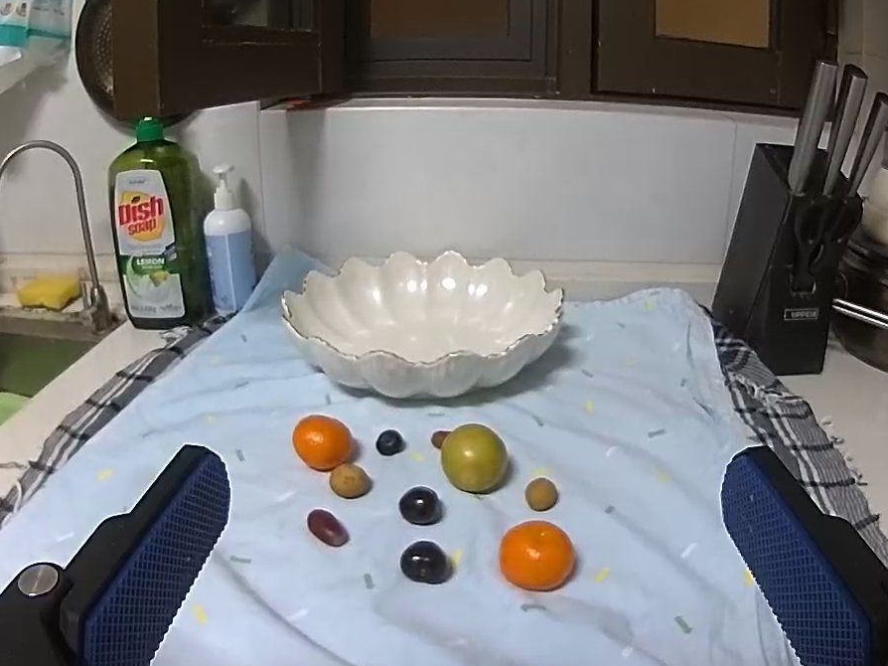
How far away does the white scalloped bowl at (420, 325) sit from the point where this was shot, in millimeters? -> 695mm
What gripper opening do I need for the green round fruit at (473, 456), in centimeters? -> 5.0cm
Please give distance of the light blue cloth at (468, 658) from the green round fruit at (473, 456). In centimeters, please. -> 15.7cm
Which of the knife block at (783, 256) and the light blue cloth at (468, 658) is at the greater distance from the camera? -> the knife block
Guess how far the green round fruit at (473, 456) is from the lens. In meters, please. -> 0.417m
